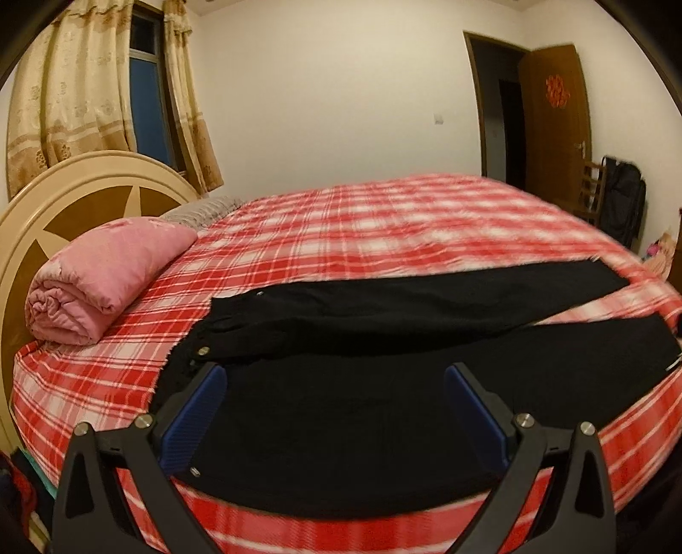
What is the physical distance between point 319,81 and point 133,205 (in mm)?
1773

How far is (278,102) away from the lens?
69.96 inches

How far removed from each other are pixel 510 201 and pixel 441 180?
0.516 m

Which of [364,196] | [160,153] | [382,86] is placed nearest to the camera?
[364,196]

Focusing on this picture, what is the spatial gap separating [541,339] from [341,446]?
28.5 centimetres

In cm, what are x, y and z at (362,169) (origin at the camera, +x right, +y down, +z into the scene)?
(25.5, -106.7, 212.0)

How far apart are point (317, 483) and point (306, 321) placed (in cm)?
19.4

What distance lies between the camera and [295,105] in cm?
180.1

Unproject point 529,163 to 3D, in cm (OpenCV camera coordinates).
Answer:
(224.1, -145.1, 208.2)

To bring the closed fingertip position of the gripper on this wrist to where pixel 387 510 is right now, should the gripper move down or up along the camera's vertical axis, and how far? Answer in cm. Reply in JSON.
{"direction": "down", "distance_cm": 14.5}

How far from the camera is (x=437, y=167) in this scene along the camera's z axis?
2.095m

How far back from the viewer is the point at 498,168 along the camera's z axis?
3298mm

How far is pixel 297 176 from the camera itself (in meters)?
2.142

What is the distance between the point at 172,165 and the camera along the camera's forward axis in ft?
4.577

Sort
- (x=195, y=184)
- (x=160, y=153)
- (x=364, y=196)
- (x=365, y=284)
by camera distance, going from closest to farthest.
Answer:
(x=365, y=284) < (x=364, y=196) < (x=160, y=153) < (x=195, y=184)

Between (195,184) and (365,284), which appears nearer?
(365,284)

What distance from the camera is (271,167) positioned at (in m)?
2.091

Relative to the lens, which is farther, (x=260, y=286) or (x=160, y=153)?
(x=160, y=153)

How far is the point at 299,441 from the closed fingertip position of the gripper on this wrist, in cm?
14.4

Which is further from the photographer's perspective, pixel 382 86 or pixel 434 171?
pixel 434 171

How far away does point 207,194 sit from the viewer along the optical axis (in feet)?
5.352

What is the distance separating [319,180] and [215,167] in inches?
36.64

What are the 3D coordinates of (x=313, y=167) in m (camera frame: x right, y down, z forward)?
(-0.168, -1.079, 2.105)

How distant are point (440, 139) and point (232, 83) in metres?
1.959

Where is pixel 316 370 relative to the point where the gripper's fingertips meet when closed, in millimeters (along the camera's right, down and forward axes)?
(-19, 58, 164)

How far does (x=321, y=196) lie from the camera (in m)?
1.192

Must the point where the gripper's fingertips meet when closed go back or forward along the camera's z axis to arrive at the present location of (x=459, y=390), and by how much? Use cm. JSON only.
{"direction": "back", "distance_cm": 3.6}
